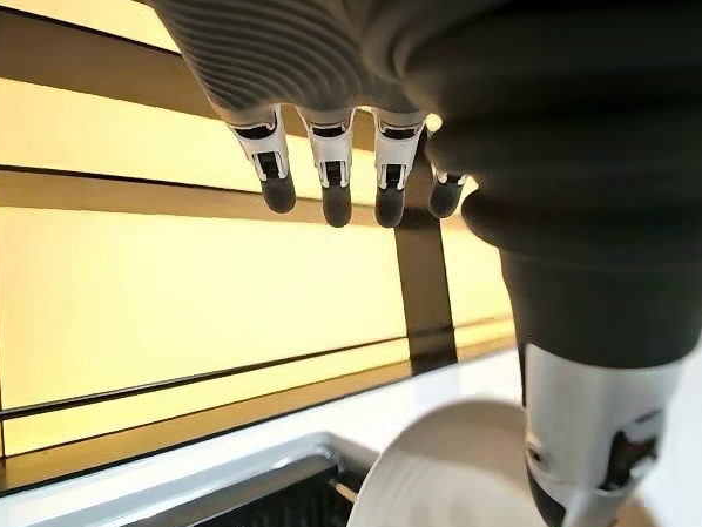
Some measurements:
need distance the surface at (588,365) to the surface at (694,342)
1.7 cm

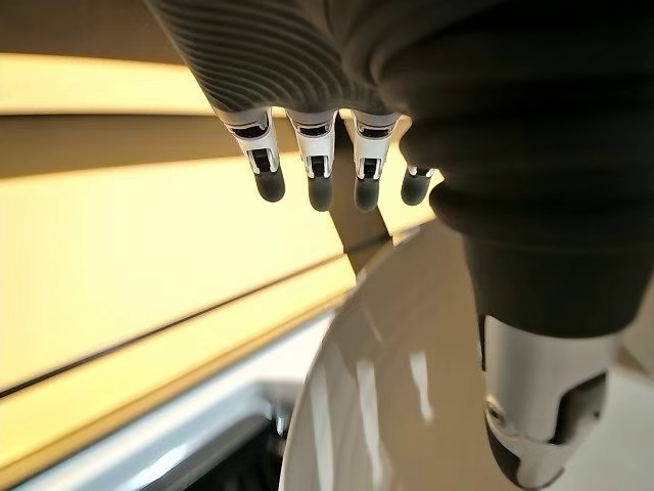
need distance the surface at (494,322) to the surface at (538,435)
3.2 cm

